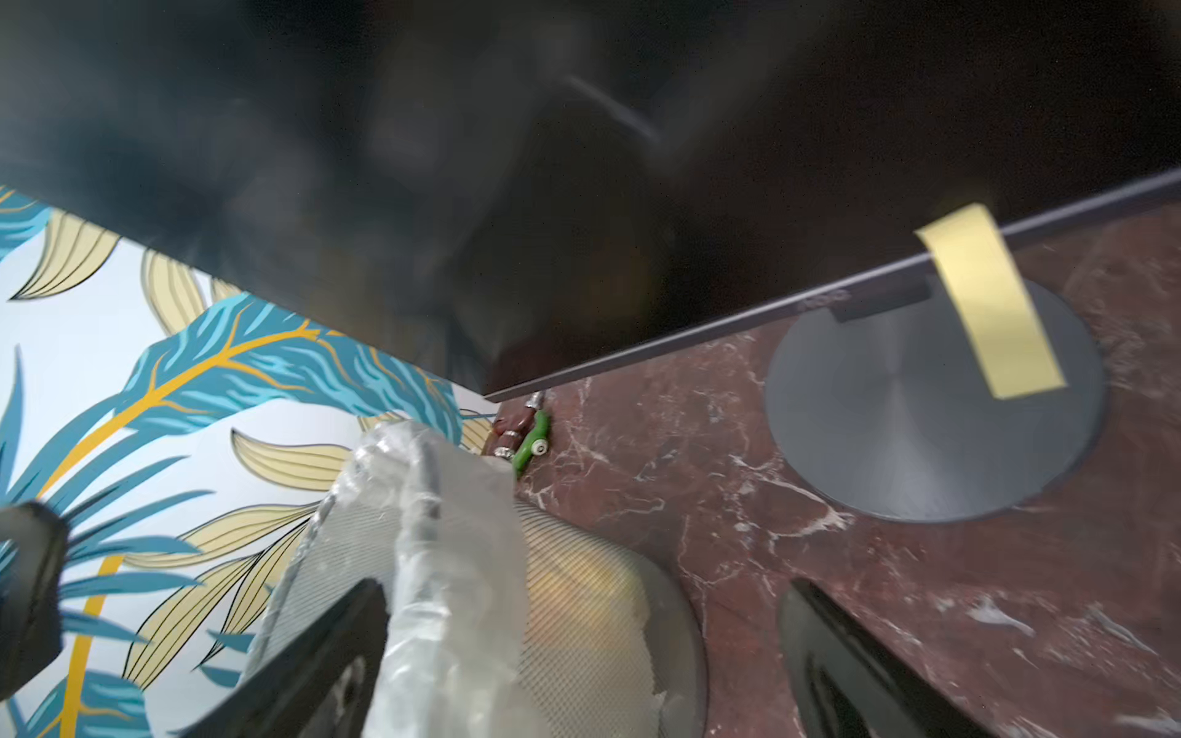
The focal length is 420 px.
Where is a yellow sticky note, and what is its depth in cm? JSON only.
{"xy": [966, 242], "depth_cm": 16.2}
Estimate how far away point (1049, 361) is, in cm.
15.6
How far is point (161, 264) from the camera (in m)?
0.525
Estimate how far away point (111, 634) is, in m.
0.502
